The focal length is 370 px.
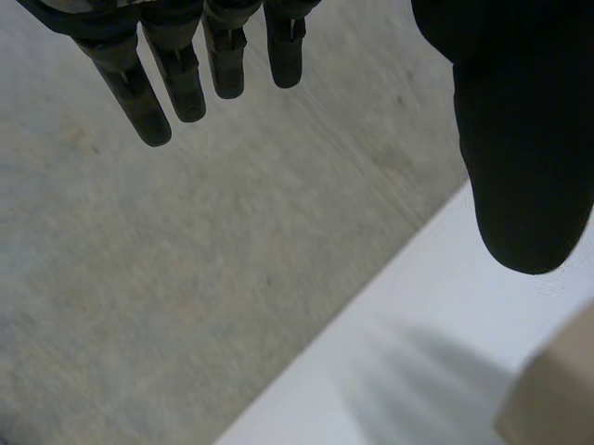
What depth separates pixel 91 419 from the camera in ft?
1.498

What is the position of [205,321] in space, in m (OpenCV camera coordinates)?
(-0.121, 0.125, 0.476)

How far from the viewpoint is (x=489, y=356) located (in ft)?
0.787

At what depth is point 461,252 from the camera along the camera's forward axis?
14.85 inches

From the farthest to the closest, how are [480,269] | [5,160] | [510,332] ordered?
[5,160] > [480,269] > [510,332]

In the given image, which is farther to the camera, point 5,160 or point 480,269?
point 5,160

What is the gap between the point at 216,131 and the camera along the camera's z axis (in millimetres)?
477

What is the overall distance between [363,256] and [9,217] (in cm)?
45.2

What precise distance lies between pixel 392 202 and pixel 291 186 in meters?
0.143

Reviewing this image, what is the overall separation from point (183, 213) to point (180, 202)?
15mm

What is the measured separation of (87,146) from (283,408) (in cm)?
39.6

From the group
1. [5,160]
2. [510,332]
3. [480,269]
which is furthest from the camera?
[5,160]

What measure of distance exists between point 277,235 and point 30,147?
32.5 cm

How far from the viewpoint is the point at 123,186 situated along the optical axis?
461 mm

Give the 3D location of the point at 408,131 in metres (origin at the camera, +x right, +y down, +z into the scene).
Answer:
(0.157, -0.134, 0.514)

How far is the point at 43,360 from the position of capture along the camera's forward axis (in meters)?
0.449

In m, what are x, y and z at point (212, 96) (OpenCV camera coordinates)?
(-0.112, -0.169, 0.475)

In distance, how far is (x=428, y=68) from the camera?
1.699 feet

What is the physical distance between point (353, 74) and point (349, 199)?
174mm

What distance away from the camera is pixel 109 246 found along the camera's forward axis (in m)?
0.458

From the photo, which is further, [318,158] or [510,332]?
[318,158]

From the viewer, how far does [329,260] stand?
499mm

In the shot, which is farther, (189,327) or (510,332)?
(189,327)
